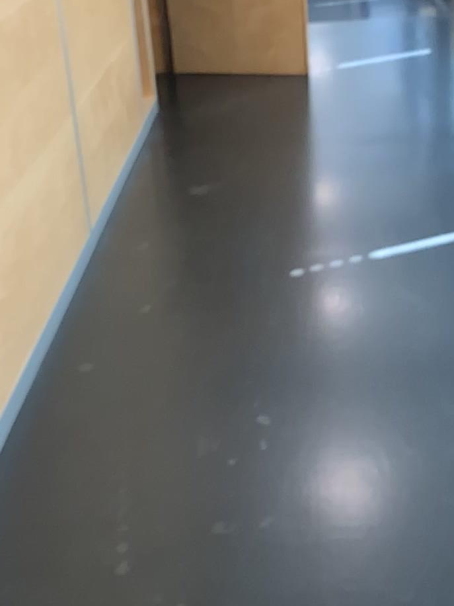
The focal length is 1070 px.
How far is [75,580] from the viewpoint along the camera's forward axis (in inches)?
96.8

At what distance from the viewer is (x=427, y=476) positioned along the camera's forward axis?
107 inches

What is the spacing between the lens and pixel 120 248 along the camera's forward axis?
4268 mm

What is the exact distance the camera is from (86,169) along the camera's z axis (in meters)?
4.44

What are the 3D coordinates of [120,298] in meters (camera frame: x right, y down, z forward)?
(-0.38, -0.02, 3.86)

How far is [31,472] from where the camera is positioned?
113 inches

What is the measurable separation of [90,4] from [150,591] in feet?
9.95

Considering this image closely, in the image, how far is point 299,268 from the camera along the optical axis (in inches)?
157

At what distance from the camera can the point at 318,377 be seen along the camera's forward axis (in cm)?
322

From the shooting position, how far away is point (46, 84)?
12.3 ft

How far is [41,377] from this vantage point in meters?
3.36

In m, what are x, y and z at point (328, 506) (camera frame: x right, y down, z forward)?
(0.25, 0.49, 2.64)

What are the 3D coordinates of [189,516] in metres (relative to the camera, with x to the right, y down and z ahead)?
(-0.09, 0.51, 2.64)
